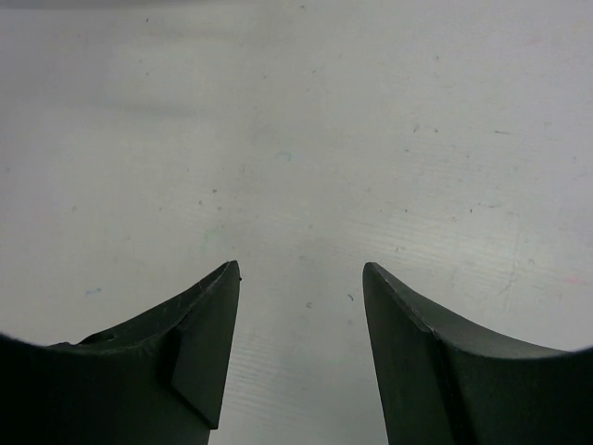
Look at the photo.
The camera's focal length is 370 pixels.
[request] Camera distance of the spot at x=82, y=141, in millimeters?
[reply] Roughly 342 millimeters.
[request] Tell me the distance from the viewpoint to the spot at x=412, y=19. Report lengths in millimeters.
[reply] It's about 308 millimeters away.
[request] What's the depth of the spot at x=234, y=169 in this frame, in millimeters?
[reply] 306 millimeters.
